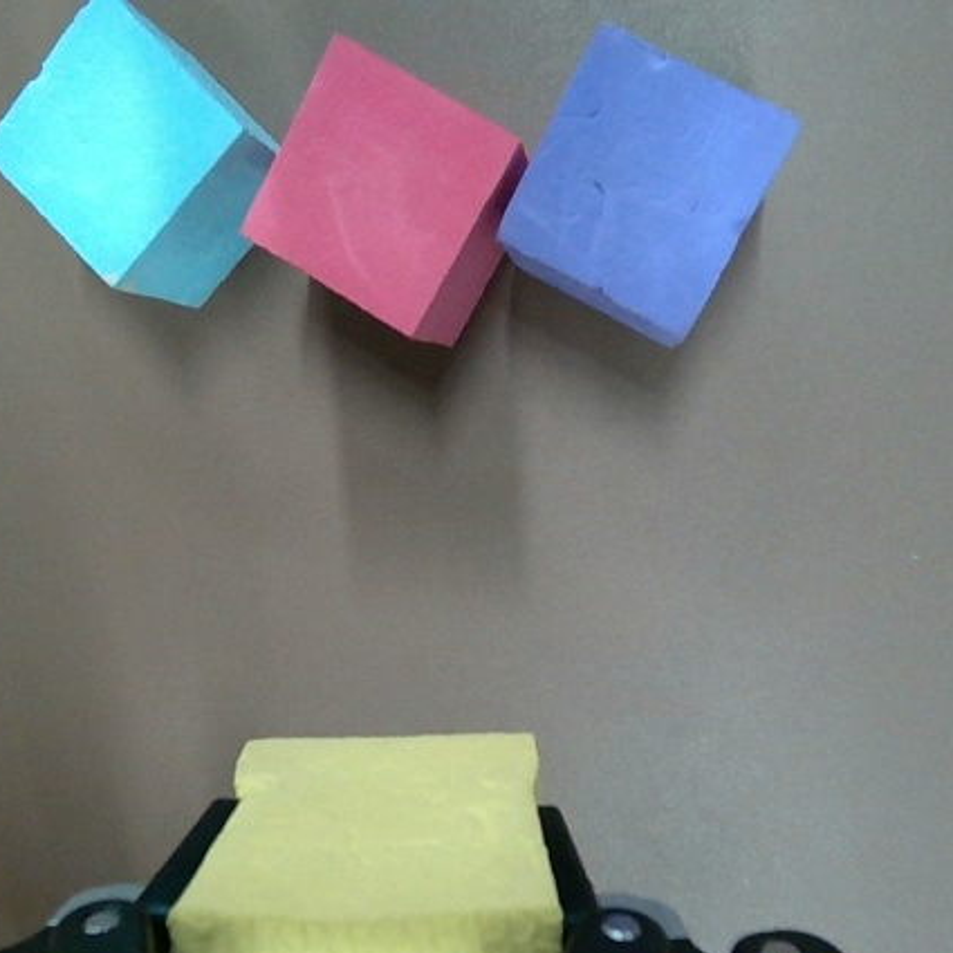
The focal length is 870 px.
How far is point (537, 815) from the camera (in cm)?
15.5
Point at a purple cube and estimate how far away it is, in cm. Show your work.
Pixel: (660, 158)
Edge pixels: (546, 138), (738, 234)
Size in pixels = sqrt((738 - 546)^2 + (234 - 138)^2) = 215 px
Real size: about 5.6 cm
Depth = focal length * real size / size in pixels = 870 * 5.6 / 215 = 22.7 cm
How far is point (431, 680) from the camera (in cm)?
32.2
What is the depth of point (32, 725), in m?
0.359
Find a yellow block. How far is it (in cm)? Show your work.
Pixel: (366, 929)
Edge pixels: (178, 904), (557, 904)
Size in pixels = 557 - 178 = 379 px
Real size: about 5.5 cm
Depth = focal length * real size / size in pixels = 870 * 5.5 / 379 = 12.6 cm
